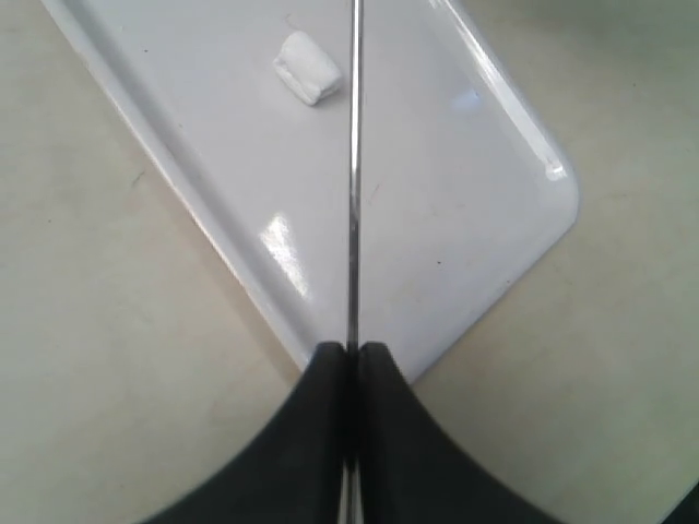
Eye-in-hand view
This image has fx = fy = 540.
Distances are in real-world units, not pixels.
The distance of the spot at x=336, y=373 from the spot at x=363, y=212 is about 0.13 m.
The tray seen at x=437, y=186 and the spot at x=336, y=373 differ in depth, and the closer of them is the spot at x=336, y=373.
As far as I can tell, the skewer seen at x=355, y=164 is 0.23 m from the camera.
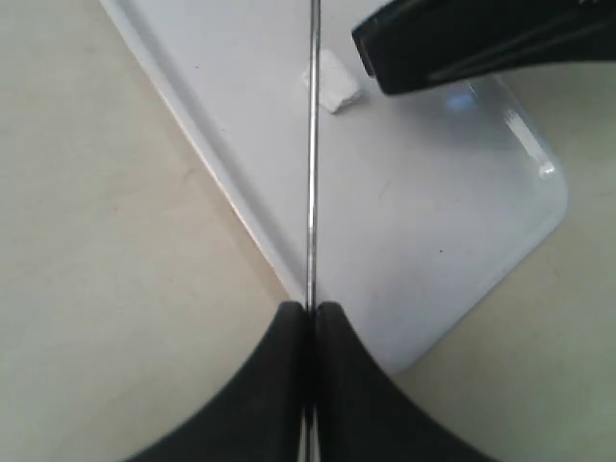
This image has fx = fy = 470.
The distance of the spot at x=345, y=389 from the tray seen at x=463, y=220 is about 0.18 m.
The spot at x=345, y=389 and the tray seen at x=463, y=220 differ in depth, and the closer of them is the spot at x=345, y=389.
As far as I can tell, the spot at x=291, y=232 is 0.20 m from the camera.
